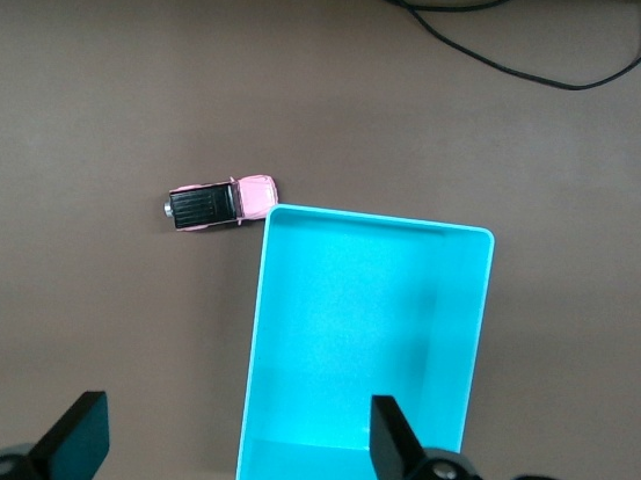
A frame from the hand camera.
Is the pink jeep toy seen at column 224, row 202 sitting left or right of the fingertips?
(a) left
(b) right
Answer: a
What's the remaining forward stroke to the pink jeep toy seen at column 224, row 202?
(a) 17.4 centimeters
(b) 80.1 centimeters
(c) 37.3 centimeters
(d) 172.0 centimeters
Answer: c
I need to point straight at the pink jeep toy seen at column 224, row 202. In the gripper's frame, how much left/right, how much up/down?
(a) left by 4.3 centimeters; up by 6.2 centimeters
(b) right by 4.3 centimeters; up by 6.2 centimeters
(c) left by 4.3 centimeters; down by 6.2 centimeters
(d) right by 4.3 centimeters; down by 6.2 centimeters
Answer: a
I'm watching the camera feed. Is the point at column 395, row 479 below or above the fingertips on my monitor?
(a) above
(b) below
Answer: b
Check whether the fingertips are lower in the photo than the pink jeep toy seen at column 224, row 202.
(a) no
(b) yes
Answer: b
